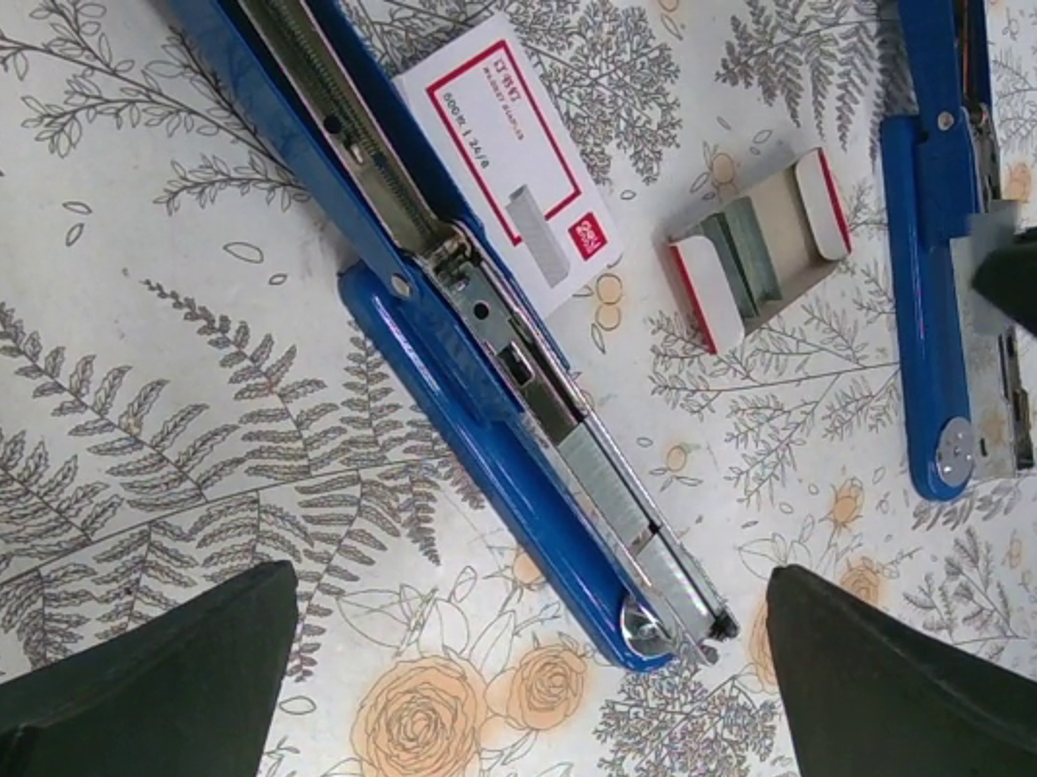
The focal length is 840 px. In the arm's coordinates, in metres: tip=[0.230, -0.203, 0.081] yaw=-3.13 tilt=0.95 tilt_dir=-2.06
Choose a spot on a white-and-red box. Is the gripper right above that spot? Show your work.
White-and-red box: pixel (481, 105)
Where the gripper would land: (371, 527)
Offset right in the picture: about 0.023 m
Offset up in the picture: about 0.104 m
Picture right, in the arm's axes = (cos(yaw), sin(yaw)) = (cos(-3.13), sin(-3.13)) = (-1.000, -0.012)
Picture up, in the arm's axes = (-sin(yaw), cos(yaw)) = (0.012, -1.000)
Move = offset right * picture right + offset up * picture up = 0.023 * (-1.000, -0.012) + 0.104 * (0.012, -1.000) = (-0.022, -0.104) m
Target = tip + move = (0.230, -0.203) + (-0.022, -0.104) = (0.208, -0.307) m
Length of the move = sqrt((-0.022)^2 + (-0.104)^2) = 0.106 m
Lined up (within 0.02 m)? 0.106 >= 0.02, so no
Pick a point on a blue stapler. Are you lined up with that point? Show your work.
Blue stapler: pixel (435, 301)
Where the gripper would land: (371, 527)
Offset right in the picture: about 0.005 m
Offset up in the picture: about 0.054 m
Picture right, in the arm's axes = (cos(yaw), sin(yaw)) = (cos(-3.13), sin(-3.13)) = (-1.000, -0.012)
Picture up, in the arm's axes = (-sin(yaw), cos(yaw)) = (0.012, -1.000)
Move = offset right * picture right + offset up * picture up = 0.005 * (-1.000, -0.012) + 0.054 * (0.012, -1.000) = (-0.004, -0.054) m
Target = tip + move = (0.230, -0.203) + (-0.004, -0.054) = (0.226, -0.257) m
Length of the move = sqrt((-0.004)^2 + (-0.054)^2) = 0.054 m
Lined up (within 0.02 m)? 0.054 >= 0.02, so no
